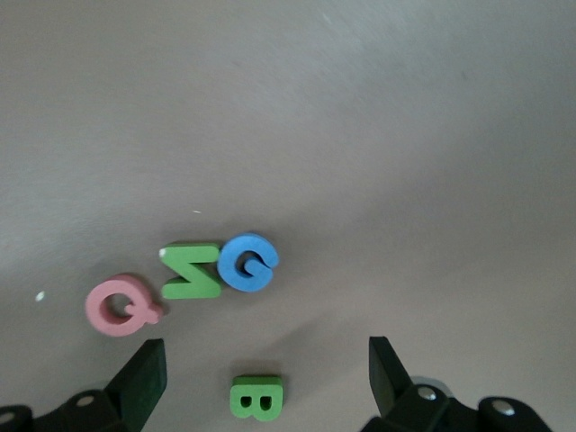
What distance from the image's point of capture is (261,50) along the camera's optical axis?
17.9 cm

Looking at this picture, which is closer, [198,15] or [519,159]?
[198,15]

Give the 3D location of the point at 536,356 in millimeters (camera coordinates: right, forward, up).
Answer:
(162, 227, -92)

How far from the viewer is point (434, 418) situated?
93mm

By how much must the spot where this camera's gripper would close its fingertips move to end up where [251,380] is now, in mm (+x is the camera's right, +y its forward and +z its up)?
(-12, 42, -37)

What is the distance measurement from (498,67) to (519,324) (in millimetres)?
158

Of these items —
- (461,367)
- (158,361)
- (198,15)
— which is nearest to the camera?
(158,361)

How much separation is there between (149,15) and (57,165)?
0.090 meters

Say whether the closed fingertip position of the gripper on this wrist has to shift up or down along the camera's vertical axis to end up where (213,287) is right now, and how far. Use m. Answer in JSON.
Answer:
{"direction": "up", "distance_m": 0.022}

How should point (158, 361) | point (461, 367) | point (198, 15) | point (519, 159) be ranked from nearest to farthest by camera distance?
point (158, 361), point (198, 15), point (519, 159), point (461, 367)

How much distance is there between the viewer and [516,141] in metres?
0.200

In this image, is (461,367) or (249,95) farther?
(461,367)

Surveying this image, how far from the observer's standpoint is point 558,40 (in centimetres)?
19.2

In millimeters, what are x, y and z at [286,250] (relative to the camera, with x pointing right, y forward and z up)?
(-2, 198, -19)

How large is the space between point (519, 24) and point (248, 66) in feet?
0.490

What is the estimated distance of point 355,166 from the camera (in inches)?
7.61

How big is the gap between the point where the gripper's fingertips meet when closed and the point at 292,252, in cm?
5.4

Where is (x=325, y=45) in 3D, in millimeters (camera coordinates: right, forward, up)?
(18, 181, 90)

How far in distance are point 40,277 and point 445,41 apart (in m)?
0.255

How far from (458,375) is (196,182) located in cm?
20.3

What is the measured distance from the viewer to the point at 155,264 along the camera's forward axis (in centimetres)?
19.3

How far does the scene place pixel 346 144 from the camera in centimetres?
19.1

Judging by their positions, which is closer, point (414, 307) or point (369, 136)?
point (369, 136)

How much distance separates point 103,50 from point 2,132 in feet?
0.218

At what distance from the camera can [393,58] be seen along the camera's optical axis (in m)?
0.185

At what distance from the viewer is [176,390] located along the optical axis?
8.17 inches

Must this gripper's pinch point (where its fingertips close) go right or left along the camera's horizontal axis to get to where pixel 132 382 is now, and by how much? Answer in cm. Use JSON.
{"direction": "left", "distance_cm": 4.3}
